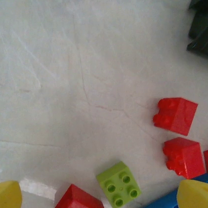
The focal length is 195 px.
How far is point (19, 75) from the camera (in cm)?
17.6
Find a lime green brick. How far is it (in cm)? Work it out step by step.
Position in the image: (119, 184)
Edges: (109, 168), (128, 202)
Span in pixels = √((128 − 109)² + (202 − 168)²) = 39 px
True span ≈ 3.6 cm
Distance = focal length × true span ÷ span in pixels = 195 × 3.6 ÷ 39 = 18.0 cm
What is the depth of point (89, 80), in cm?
18.8
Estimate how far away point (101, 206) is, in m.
0.19
